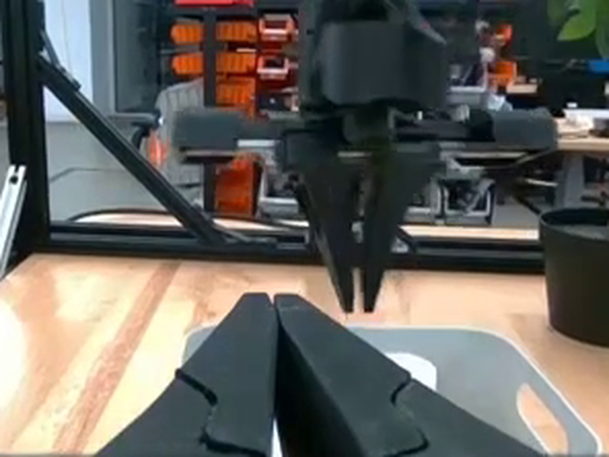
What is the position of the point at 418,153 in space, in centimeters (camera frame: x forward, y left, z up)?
(32.5, -5.2, 3.6)

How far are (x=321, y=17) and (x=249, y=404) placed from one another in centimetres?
28.5

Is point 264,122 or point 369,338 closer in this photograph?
point 264,122

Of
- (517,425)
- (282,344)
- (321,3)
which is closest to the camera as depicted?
(282,344)

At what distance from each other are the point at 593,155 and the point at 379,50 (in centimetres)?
267.3

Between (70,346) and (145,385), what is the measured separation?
0.097 m

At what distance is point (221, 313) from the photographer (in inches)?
25.22

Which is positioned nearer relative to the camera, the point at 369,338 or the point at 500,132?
the point at 500,132

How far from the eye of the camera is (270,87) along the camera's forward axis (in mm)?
2782

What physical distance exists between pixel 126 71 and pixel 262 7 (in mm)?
2687

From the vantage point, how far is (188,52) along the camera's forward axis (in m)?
2.767

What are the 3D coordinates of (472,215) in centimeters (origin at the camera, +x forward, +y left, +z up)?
(251.3, -58.7, 5.1)

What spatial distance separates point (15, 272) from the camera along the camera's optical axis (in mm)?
712

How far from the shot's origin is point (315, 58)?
31.7 cm

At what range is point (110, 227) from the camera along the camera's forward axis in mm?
821

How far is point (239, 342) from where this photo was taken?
0.085 meters

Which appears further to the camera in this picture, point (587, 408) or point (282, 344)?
point (587, 408)

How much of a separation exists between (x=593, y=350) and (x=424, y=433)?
594 mm

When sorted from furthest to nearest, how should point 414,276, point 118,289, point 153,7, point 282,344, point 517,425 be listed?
point 153,7
point 414,276
point 118,289
point 517,425
point 282,344

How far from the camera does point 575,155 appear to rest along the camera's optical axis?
272.2cm

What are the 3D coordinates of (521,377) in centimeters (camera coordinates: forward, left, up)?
(40.0, -11.9, -8.4)

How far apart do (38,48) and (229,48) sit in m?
2.080

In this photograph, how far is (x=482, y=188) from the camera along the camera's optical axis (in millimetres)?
2532
